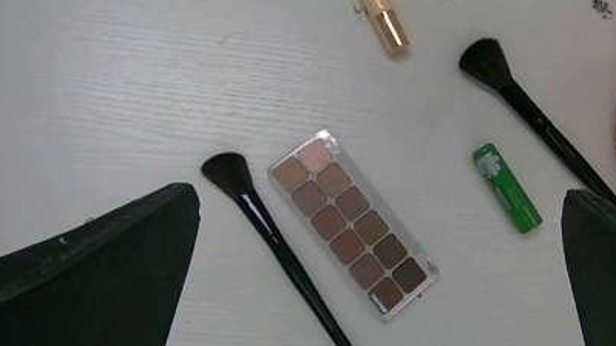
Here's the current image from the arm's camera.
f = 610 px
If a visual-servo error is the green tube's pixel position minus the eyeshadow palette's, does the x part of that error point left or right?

right

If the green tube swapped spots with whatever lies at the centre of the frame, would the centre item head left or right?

right

